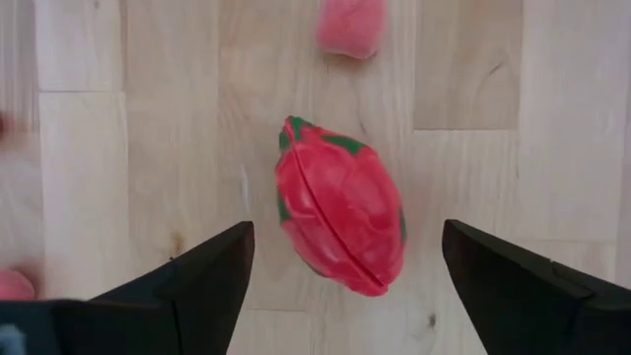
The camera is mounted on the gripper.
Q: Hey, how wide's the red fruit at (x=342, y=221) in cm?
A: 5.2 centimetres
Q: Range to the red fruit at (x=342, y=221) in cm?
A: 11.1 centimetres
